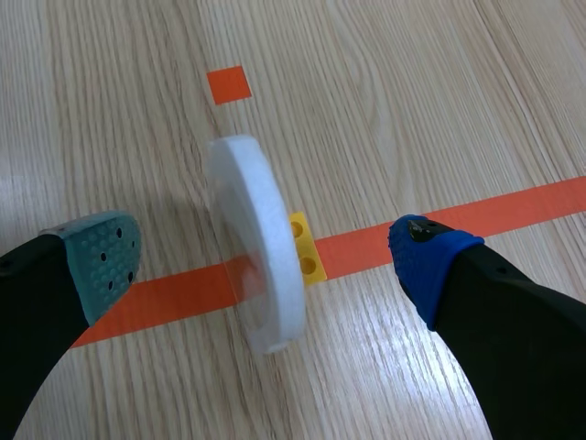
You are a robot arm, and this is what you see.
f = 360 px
How much is the distance from the surface at (445, 357) to the small yellow brick at (307, 254)? Answer in centimetres. -> approximately 8.8 cm
From the camera's point of view, which is nearer: the surface at (513, 262) or the surface at (146, 363)? -> the surface at (146, 363)
Give me the range from the camera to the surface at (320, 23). Answer in centimetres. -> approximately 21.6 cm
